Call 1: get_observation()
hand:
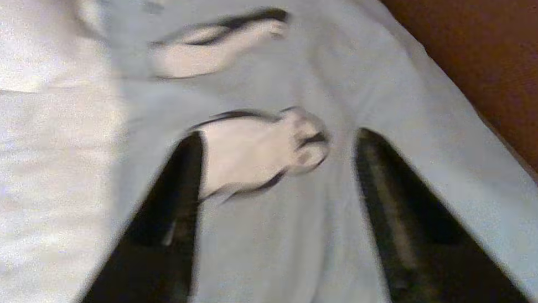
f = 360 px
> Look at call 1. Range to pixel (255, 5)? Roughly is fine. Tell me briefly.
The camera is 349 millimetres from pixel (255, 5).
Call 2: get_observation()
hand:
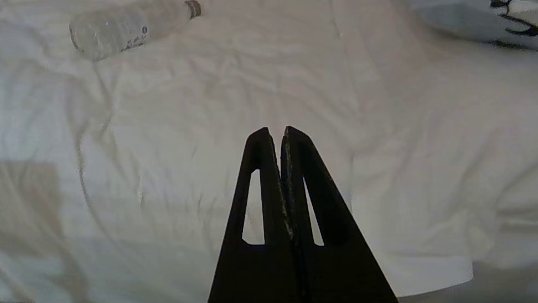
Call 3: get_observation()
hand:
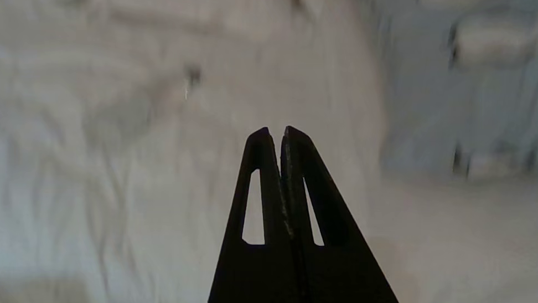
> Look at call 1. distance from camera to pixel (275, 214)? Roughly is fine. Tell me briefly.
248 millimetres, roughly.
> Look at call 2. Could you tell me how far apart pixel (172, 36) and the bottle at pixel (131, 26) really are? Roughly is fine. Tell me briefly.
~64 millimetres
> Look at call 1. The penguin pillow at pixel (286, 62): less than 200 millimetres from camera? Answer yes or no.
No
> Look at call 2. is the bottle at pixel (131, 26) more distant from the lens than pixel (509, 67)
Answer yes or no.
Yes
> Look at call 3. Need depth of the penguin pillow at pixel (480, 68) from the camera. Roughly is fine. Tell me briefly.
377 millimetres or so.
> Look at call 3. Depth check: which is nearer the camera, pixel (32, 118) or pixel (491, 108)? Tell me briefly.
Pixel (491, 108) is closer to the camera.
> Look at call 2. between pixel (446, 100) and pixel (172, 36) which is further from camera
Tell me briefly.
Pixel (172, 36) is more distant.
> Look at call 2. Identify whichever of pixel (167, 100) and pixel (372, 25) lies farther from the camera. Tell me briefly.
pixel (372, 25)
